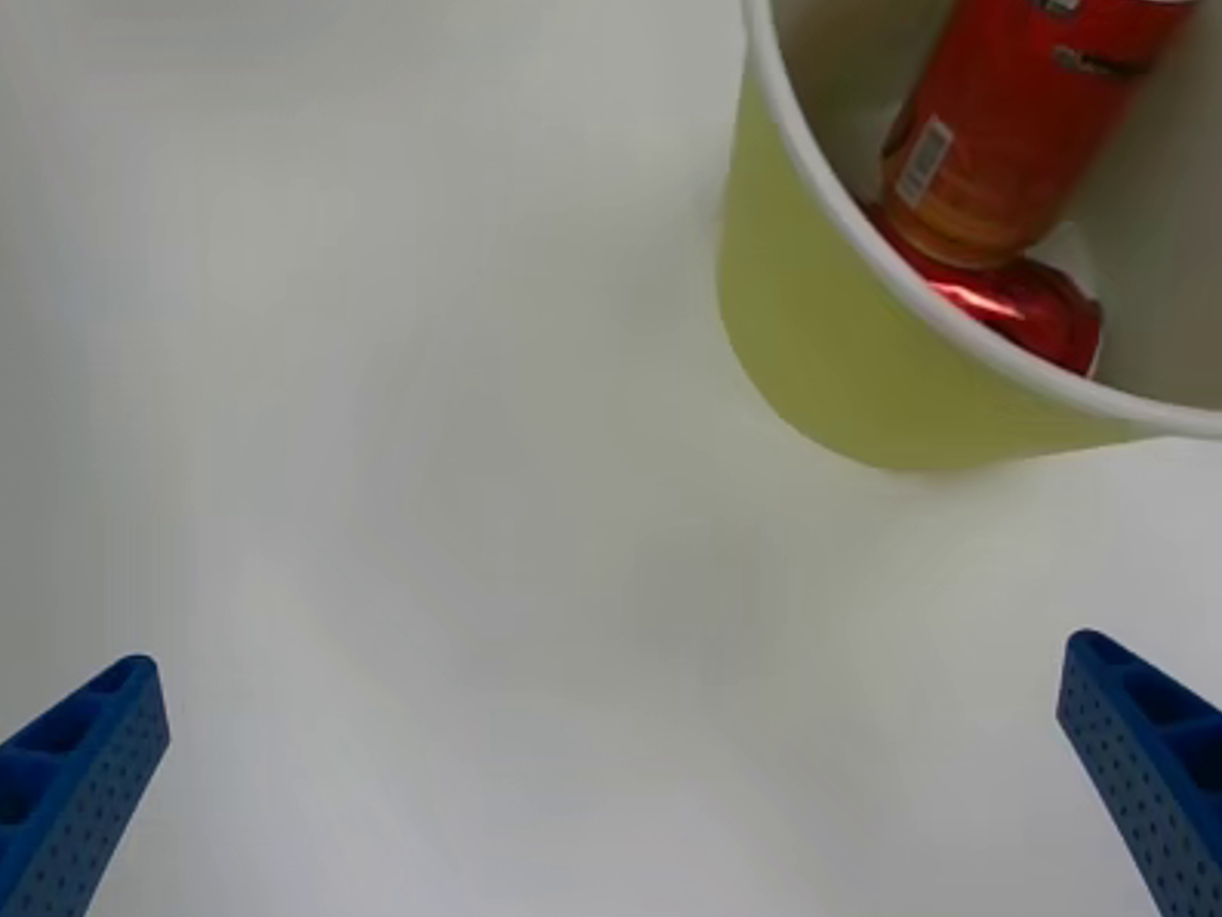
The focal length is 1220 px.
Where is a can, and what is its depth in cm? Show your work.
Pixel: (1063, 7)
Endpoints: (947, 29), (1121, 114)
Size in the image = √((1121 − 947)² + (114 − 29)²) = 194 px
Actual size ≈ 6.0 cm
Distance from the camera = focal length × actual size / size in the image = 1220 × 6.0 / 194 = 37.7 cm
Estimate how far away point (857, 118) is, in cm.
48.1
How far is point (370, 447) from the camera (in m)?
0.475
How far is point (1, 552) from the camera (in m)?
0.443
